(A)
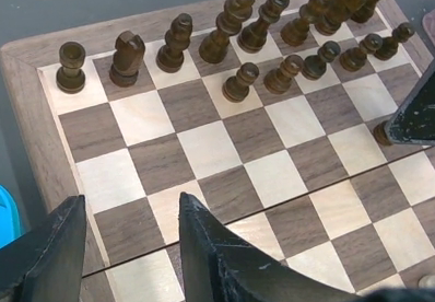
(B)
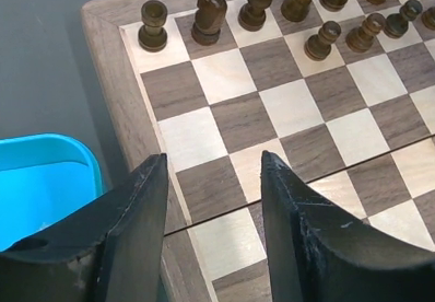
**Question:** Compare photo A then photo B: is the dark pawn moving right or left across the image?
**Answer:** right

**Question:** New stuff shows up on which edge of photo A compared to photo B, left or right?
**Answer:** right

